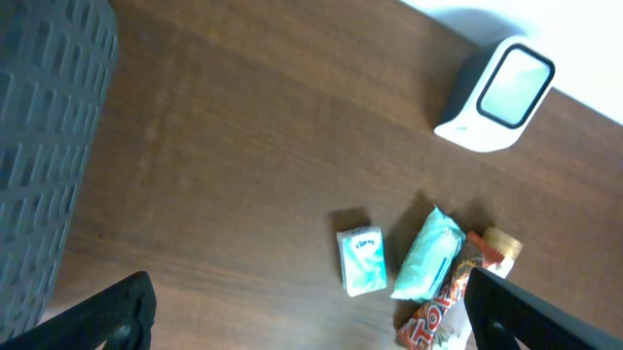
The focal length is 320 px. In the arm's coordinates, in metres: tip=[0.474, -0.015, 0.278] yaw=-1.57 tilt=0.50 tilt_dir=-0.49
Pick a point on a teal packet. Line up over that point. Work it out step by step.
Teal packet: at (438, 244)
Where the gripper would land: (250, 198)
Offset right in the picture: about 0.232 m
Offset up in the picture: about -0.057 m
Picture right, in the arm's axes = (cos(yaw), sin(yaw)) = (cos(-1.57), sin(-1.57)) = (0.001, -1.000)
Picture up, in the arm's axes = (-sin(yaw), cos(yaw)) = (1.000, 0.001)
Move = offset right * picture right + offset up * picture up = 0.232 * (0.001, -1.000) + (-0.057) * (1.000, 0.001) = (-0.057, -0.232) m
Goal = tip + move = (0.474, -0.015) + (-0.057, -0.232) = (0.417, -0.247) m
Distance to move = sqrt((-0.057)^2 + (-0.232)^2) = 0.239 m
Lined up before moving (within 0.02 m)? 0.239 >= 0.02, so no
